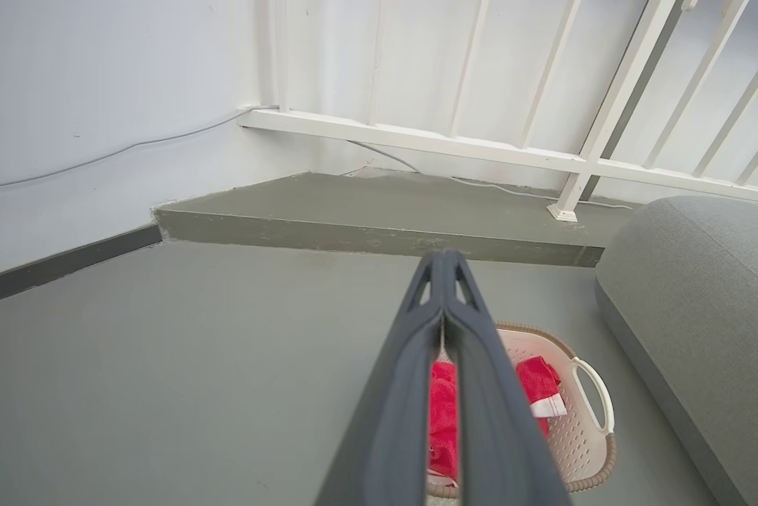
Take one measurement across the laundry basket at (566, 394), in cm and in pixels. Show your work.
Real size: about 20.8 cm
Edge pixels: (538, 329), (604, 480)
Apparent size = sqrt((604 - 538)^2 + (480 - 329)^2) = 165 px
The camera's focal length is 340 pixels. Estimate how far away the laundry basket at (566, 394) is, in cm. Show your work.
Distance from the camera = focal length * real size / apparent size = 340 * 20.8 / 165 = 42.9 cm
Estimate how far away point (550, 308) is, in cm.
77.5
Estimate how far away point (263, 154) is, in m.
0.802
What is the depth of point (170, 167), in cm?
64.9
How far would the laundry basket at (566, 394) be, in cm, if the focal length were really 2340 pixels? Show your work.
Distance from the camera = focal length * real size / apparent size = 2340 * 20.8 / 165 = 295.0 cm
